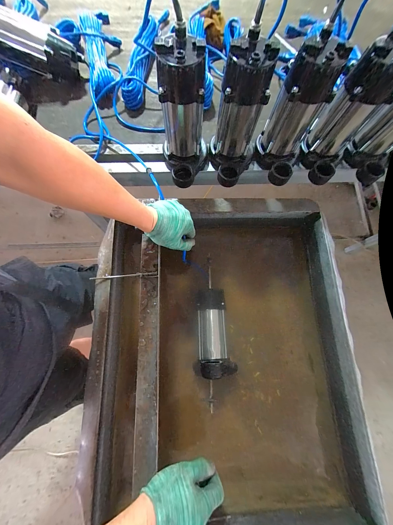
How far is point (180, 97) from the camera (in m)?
0.380
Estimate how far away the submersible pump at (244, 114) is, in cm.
43.9
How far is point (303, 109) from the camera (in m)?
0.387
